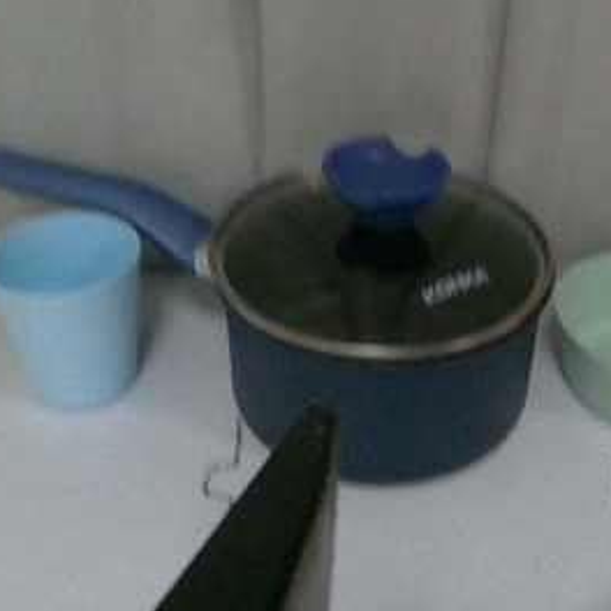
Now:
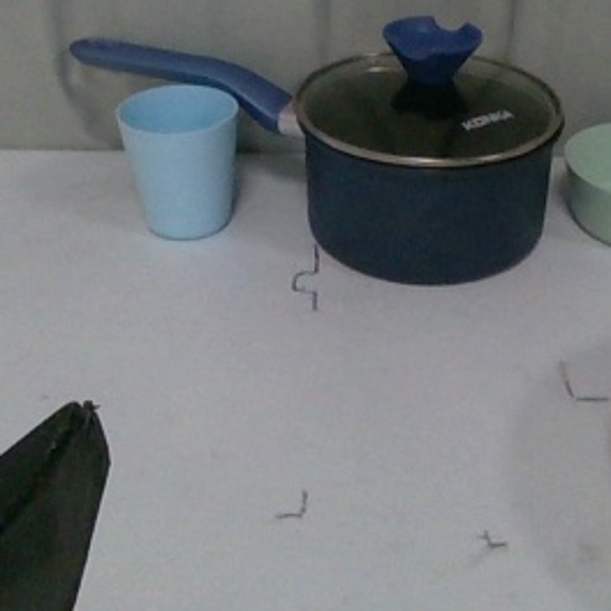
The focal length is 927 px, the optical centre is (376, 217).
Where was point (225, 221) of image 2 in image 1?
[129, 381]
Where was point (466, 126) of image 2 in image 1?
[427, 295]
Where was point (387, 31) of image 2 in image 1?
[328, 162]
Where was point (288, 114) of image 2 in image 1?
[205, 256]
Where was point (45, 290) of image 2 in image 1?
out of view
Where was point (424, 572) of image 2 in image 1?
out of view
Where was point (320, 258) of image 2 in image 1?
[244, 441]
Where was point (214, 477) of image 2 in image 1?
out of view
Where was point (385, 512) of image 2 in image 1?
out of view
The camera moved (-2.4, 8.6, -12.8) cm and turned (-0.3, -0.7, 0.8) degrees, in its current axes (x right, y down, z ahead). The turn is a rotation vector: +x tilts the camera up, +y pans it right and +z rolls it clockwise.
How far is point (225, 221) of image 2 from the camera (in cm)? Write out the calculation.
Match in image 1: (129, 381)
Lens distortion: small
Without the rotation = (129, 381) rotated by (0.3, 0.7, -0.8) degrees = (144, 379)
Shift in y = 379 − 221 = 158 px
Pixels from centre = 379 − 217 = 162 px
Depth = (focal length × move down − pixels from centre × move ahead) ÷ shift = (927 × 8.6 − 162 × (-12.8)) ÷ 158 = (7972.2 − (-2073.6)) ÷ 158 = 10045.8 ÷ 158 = 63.6 cm
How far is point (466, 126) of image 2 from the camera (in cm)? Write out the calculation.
Match in image 1: (427, 295)
Lens distortion: small
Without the rotation = (427, 295) rotated by (0.3, 0.7, -0.8) degrees = (439, 289)
Shift in y = 289 − 126 = 163 px
Pixels from centre = 289 − 217 = 72 px
Depth = (focal length × move down − pixels from centre × move ahead) ÷ shift = (927 × 8.6 − 72 × (-12.8)) ÷ 163 = (7972.2 − (-921.6)) ÷ 163 = 8893.8 ÷ 163 = 54.6 cm
